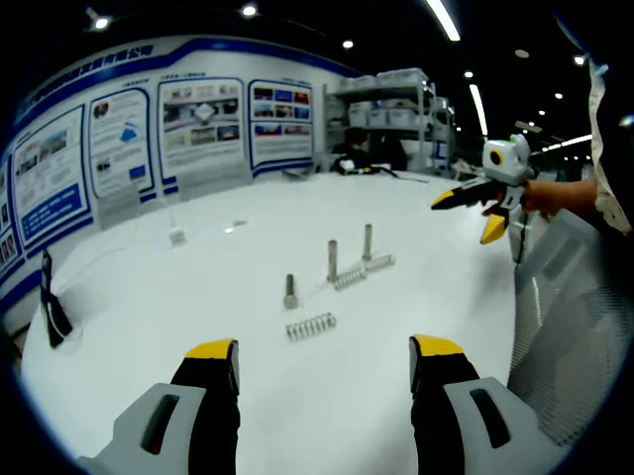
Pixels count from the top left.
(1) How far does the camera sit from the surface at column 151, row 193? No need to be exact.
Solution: 148 cm
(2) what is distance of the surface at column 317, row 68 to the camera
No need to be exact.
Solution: 224 cm
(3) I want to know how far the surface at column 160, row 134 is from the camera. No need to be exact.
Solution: 135 cm
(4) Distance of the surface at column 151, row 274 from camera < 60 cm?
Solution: yes
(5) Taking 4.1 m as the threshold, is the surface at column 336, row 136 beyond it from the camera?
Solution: no
